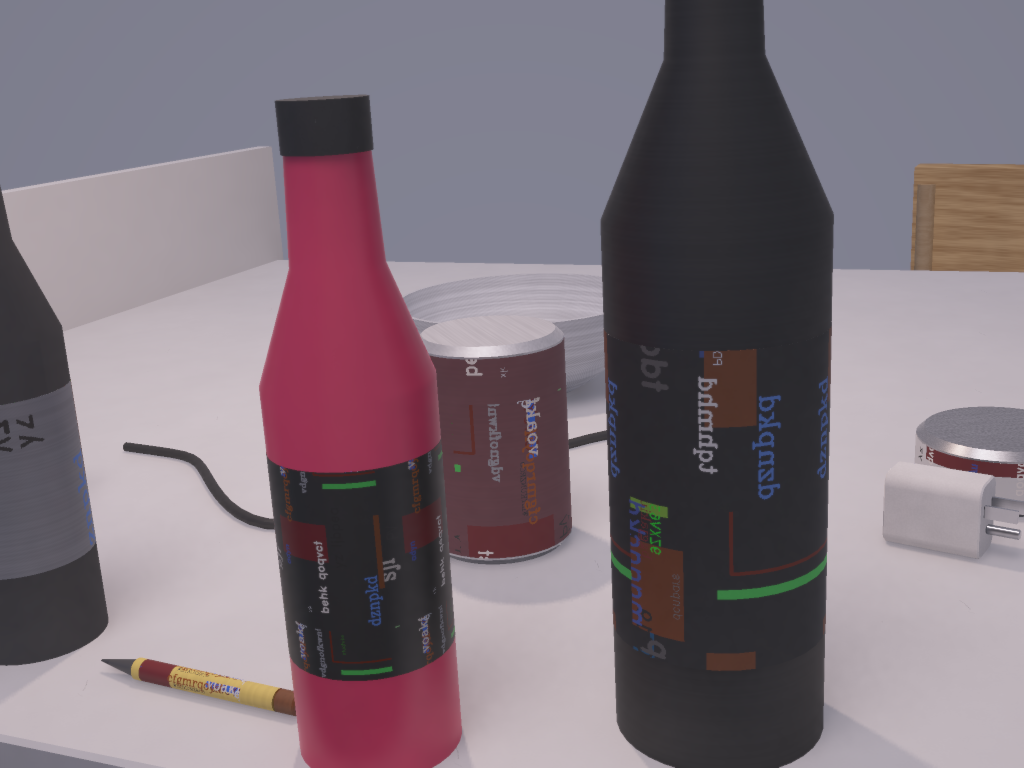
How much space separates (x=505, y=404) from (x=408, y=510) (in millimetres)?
171

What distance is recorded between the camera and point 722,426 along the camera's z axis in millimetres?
376

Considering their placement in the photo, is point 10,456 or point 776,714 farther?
point 10,456

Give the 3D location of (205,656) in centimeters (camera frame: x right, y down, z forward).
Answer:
(-13.1, 11.6, 51.1)

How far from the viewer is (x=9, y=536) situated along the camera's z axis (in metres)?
0.497

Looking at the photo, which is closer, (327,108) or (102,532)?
(327,108)

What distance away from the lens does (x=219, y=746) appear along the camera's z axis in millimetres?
444

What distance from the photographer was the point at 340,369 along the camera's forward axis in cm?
37.9

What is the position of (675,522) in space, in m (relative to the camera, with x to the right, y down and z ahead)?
(0.053, 0.045, 0.390)

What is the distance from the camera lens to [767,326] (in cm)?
36.8

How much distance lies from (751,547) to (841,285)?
84.1 cm

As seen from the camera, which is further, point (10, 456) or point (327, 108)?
point (10, 456)

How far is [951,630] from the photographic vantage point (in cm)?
49.9

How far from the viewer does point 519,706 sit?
460 millimetres

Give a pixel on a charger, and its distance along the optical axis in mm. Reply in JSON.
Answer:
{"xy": [945, 509], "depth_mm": 562}

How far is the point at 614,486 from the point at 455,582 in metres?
0.180

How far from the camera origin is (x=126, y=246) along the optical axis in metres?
1.239

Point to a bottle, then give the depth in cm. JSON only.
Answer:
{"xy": [355, 467], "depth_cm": 38.4}

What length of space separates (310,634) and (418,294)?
0.532 meters
